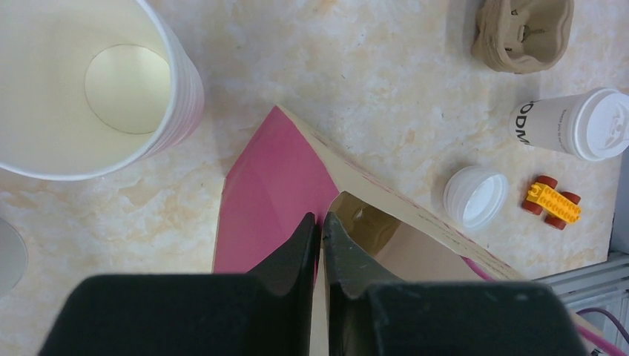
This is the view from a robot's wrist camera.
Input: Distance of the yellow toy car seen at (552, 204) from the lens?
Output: Around 0.506 meters
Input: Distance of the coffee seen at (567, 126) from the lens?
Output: Around 0.386 meters
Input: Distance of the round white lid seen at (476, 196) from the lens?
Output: Around 0.452 meters
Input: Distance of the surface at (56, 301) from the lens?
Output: Around 0.365 meters
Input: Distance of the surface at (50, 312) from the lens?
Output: Around 0.365 meters
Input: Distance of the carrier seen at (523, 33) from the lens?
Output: Around 0.422 meters
